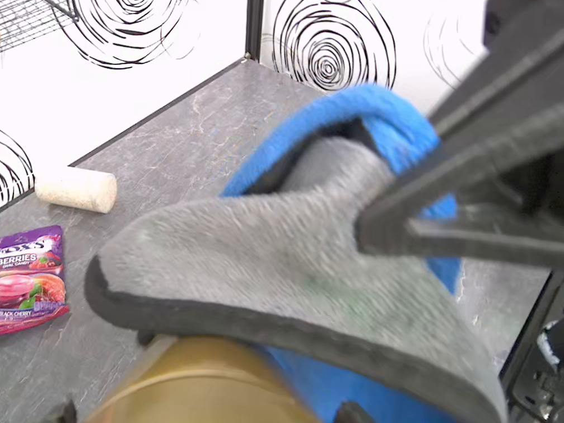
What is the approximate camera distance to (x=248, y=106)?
2.706ft

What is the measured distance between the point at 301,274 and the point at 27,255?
1.789 ft

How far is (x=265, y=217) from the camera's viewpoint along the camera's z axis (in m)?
0.11

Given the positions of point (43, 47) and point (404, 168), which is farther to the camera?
point (43, 47)

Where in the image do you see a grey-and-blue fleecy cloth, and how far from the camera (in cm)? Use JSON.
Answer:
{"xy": [279, 263], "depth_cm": 11.4}

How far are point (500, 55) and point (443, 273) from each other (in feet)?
0.21

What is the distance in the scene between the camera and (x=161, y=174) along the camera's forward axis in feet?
2.21

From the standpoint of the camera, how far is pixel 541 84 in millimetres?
112

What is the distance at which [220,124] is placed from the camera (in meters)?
0.78

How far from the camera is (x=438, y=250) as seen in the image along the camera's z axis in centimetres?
12.6

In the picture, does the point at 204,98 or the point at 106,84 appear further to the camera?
the point at 204,98

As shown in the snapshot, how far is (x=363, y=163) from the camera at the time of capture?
11.2 centimetres

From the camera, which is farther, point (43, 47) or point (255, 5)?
point (255, 5)

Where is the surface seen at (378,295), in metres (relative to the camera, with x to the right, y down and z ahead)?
(0.027, 0.023, 0.120)

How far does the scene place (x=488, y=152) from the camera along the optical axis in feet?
0.35

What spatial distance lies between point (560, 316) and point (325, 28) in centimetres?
63.2

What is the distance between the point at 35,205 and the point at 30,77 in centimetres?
20.7

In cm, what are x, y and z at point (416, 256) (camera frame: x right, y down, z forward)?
(3.9, 1.3, 12.7)
